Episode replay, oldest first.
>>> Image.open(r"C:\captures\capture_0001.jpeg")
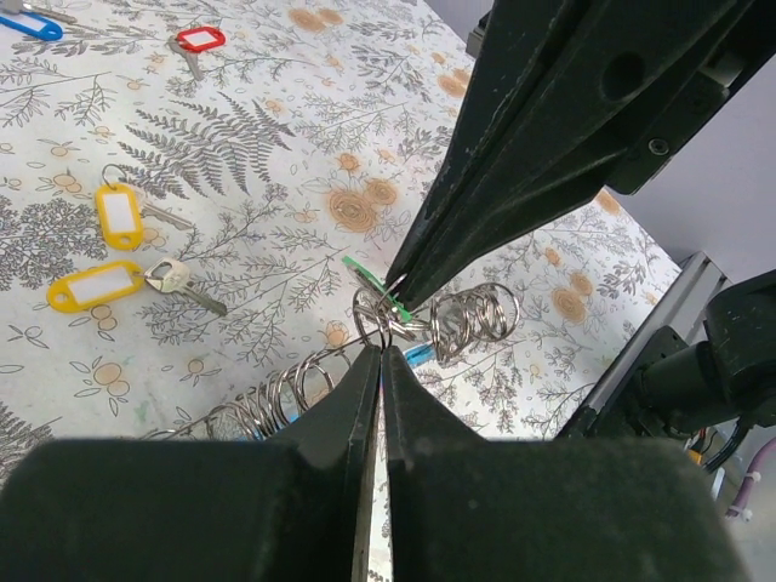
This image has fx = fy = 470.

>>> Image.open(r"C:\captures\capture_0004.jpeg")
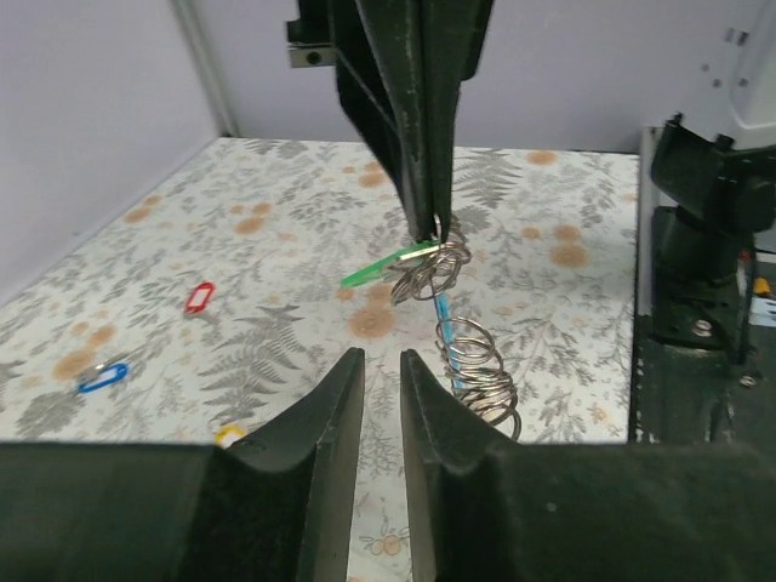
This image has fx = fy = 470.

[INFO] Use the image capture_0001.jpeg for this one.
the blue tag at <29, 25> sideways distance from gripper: Left: 10.1 inches
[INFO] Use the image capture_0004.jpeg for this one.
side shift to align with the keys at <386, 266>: Right: 0.1 inches
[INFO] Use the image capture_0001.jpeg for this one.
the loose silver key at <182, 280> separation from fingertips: 7.4 inches
